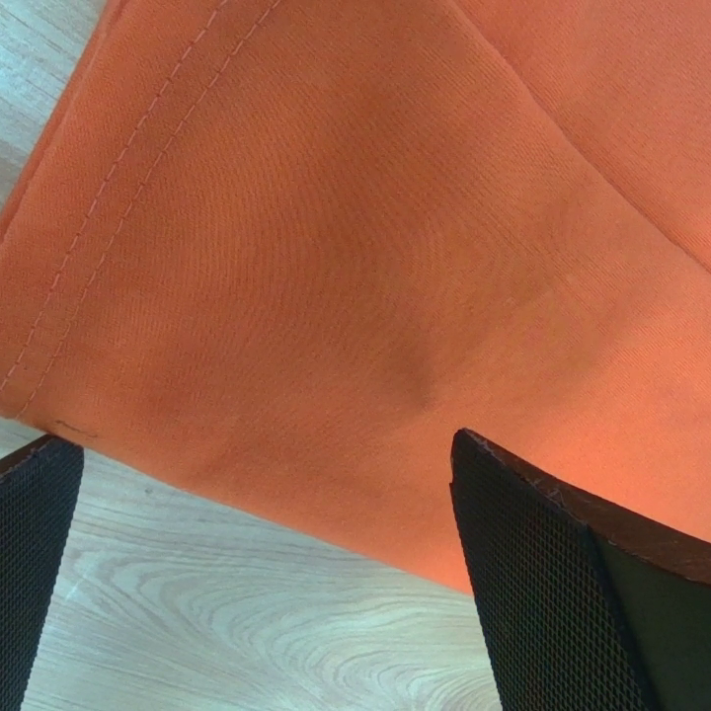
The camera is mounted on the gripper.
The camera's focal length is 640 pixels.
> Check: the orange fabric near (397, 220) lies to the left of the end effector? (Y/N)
N
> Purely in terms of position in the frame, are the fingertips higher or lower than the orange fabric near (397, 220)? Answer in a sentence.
In the frame, the fingertips appear lower than the orange fabric near (397, 220).
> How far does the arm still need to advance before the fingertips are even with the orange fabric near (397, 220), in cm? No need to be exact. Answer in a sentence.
In the gripper's forward direction, the gap from the tips to the orange fabric near (397, 220) measures 3 centimeters.
